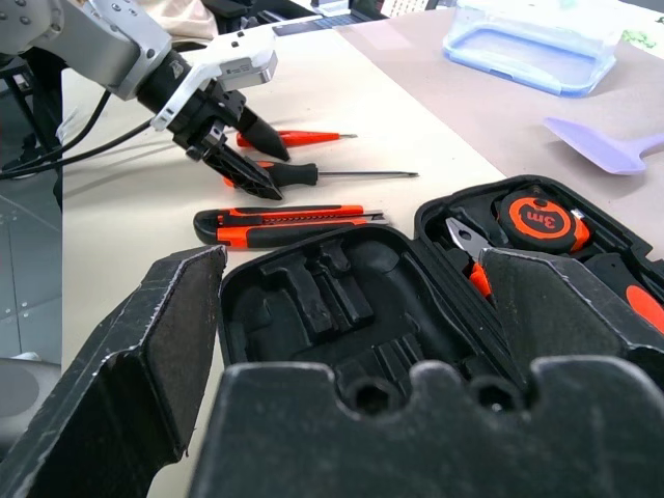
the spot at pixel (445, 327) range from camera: 9.8 in
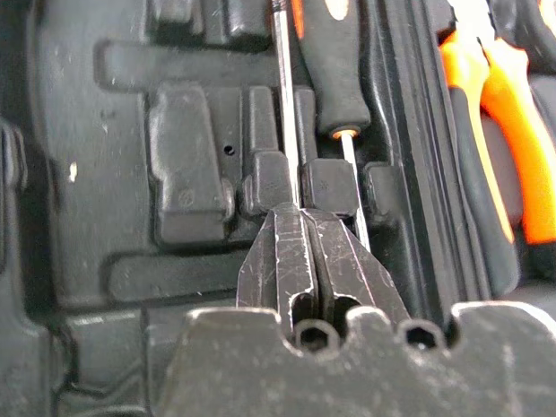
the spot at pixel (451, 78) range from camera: 5.4 in
